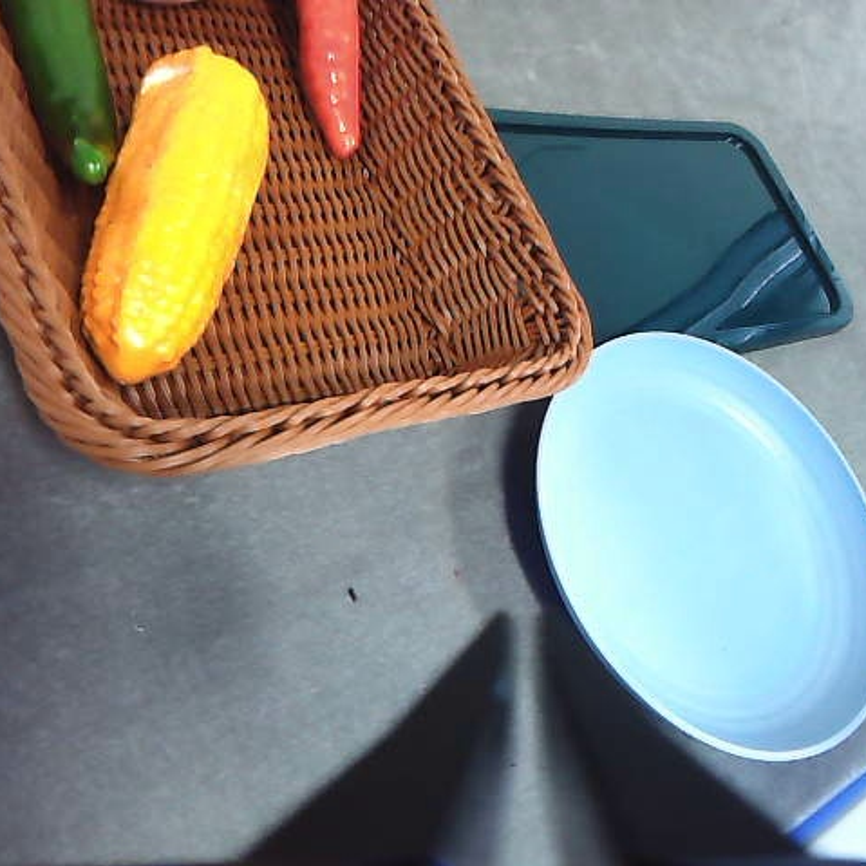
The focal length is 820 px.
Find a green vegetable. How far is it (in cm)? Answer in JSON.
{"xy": [62, 75], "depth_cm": 30.2}
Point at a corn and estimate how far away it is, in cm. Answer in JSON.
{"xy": [176, 207], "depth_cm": 27.5}
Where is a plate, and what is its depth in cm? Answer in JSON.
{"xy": [713, 545], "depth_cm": 40.0}
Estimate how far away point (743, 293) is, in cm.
50.2
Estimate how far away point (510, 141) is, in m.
0.46
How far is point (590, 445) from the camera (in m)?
0.39
